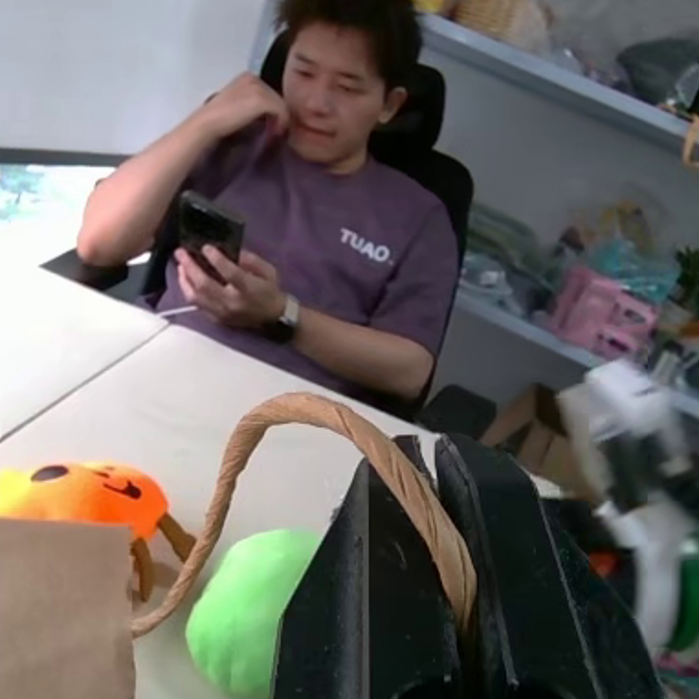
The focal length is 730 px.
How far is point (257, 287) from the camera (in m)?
0.919
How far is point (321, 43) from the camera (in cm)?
97.3
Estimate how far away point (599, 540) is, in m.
0.319
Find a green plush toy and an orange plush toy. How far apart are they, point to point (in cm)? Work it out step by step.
Green plush toy: at (237, 613), depth ≈ 31.7 cm
Orange plush toy: at (116, 494), depth ≈ 34.6 cm
Gap in the image plane ≈ 7.9 cm
Depth gap = 34.6 − 31.7 = 2.9 cm
Total distance = √(gap in the image plane² + depth gap²) = √(7.9² + 2.9²) = 8.4 cm
